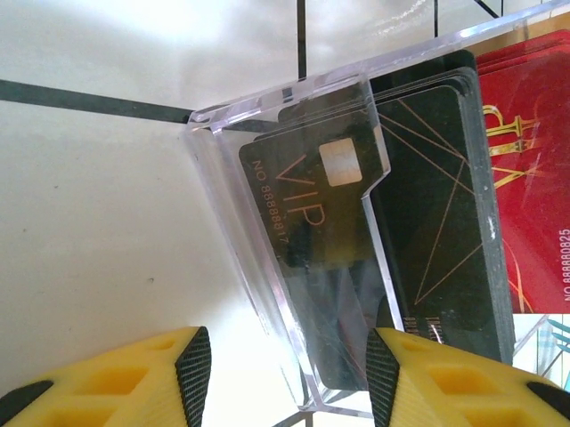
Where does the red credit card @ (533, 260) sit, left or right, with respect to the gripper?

Right.

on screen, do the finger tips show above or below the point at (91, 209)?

Below.

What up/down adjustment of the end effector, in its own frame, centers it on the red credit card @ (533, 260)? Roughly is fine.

11 mm up.

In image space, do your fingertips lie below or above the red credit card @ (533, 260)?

Below.

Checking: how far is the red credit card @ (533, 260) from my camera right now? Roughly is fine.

110 mm.

